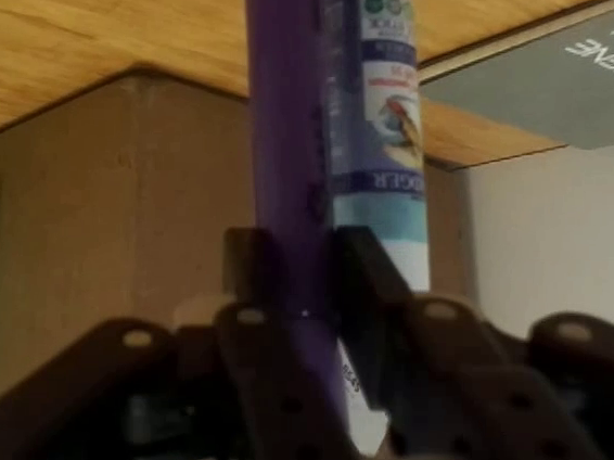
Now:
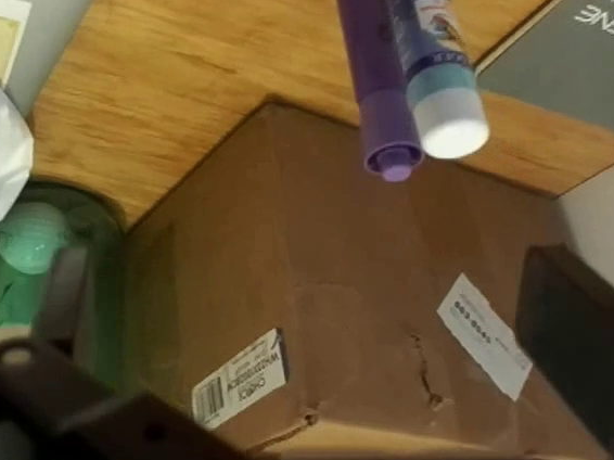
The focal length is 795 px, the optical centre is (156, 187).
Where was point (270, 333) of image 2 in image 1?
hidden
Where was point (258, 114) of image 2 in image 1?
[122, 83]
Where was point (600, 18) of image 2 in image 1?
[596, 52]
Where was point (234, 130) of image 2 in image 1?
[89, 88]
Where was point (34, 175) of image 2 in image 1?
out of view
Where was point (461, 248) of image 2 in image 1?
hidden
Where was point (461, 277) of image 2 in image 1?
hidden
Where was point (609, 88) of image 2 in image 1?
[569, 108]
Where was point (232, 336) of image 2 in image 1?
hidden
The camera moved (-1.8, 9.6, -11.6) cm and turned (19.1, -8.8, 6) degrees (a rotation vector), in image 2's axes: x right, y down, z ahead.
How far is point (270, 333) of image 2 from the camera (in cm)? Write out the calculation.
In image 1: hidden, so can't triangulate
Depth by eye: about 34.6 cm
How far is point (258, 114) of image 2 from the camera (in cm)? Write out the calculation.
In image 1: (122, 83)
Lens distortion: small
Corrected for the turn = (122, 83) rotated by (-19.1, 8.8, -6) degrees = (249, 349)
Shift in y = 349 - 114 = 235 px
Pixels from centre = 349 - 187 = 162 px
Depth = (focal length * move down - pixels from centre * move ahead) / shift = (795 * 9.6 - 162 * (-11.6)) / 235 = (7632 - (-1879.2)) / 235 = 9511.2 / 235 = 40.5 cm
